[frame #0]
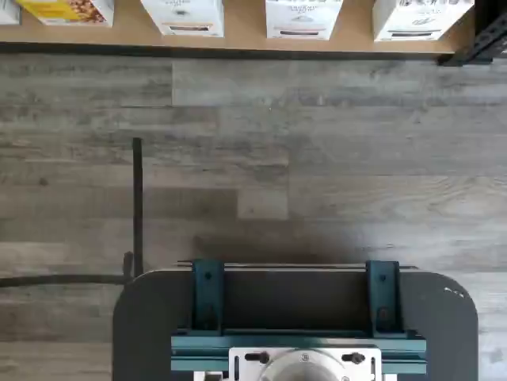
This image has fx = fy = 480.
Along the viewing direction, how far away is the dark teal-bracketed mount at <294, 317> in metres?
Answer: 0.662 m
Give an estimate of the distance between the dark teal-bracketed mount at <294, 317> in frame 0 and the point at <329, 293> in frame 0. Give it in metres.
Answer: 0.059 m
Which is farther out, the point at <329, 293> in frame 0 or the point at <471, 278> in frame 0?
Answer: The point at <471, 278> in frame 0
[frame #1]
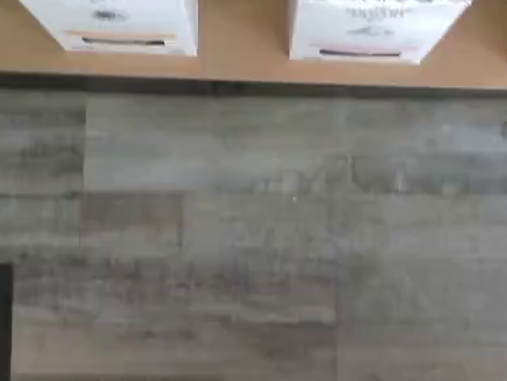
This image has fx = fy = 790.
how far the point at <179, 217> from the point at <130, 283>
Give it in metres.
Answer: 0.078 m
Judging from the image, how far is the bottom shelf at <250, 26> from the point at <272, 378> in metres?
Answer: 0.327 m
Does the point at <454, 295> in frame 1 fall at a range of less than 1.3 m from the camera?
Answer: Yes
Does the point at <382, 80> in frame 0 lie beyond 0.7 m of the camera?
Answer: Yes
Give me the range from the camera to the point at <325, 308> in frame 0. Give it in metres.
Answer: 0.660 m
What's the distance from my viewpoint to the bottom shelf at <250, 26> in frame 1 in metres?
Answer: 0.720 m
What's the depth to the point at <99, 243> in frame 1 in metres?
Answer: 0.772 m
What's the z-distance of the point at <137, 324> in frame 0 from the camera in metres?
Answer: 0.670 m
